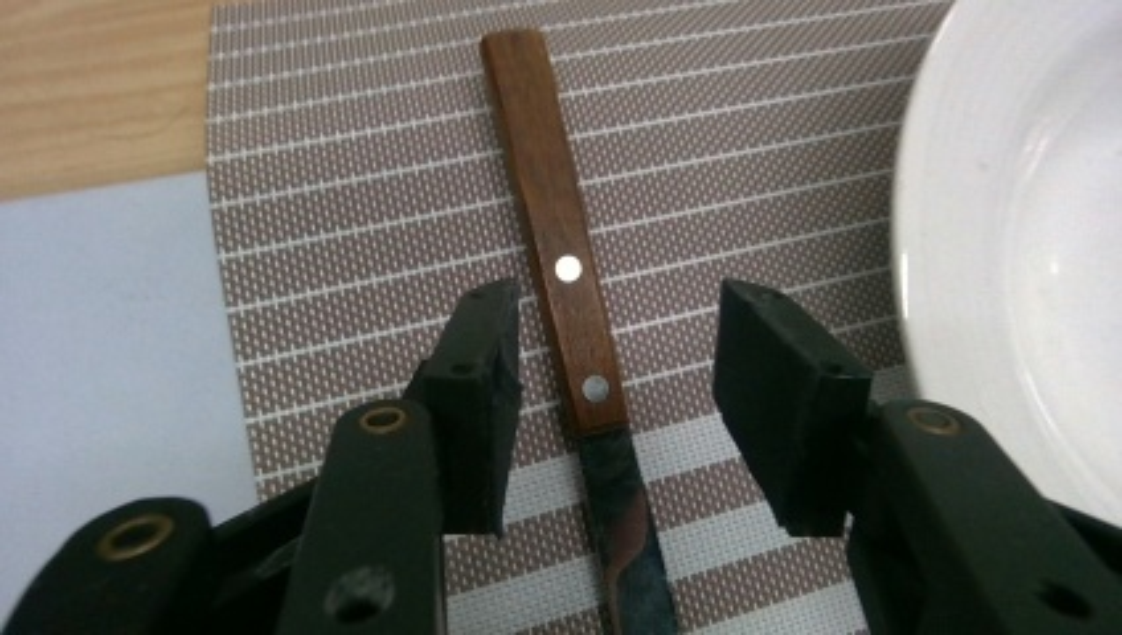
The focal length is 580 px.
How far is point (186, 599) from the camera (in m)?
0.052
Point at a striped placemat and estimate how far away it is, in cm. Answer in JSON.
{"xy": [734, 99], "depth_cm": 15.6}
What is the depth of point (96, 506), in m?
0.124
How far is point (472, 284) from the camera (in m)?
0.140
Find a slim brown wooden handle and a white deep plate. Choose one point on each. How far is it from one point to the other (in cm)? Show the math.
Slim brown wooden handle: at (517, 56), depth ≈ 14.1 cm
White deep plate: at (1006, 223), depth ≈ 13.9 cm
Gap in the image plane ≈ 12.6 cm
Depth gap = 14.1 - 13.9 = 0.2 cm
Total distance = sqrt(gap in the image plane^2 + depth gap^2) = sqrt(12.6^2 + 0.2^2) = 12.6 cm
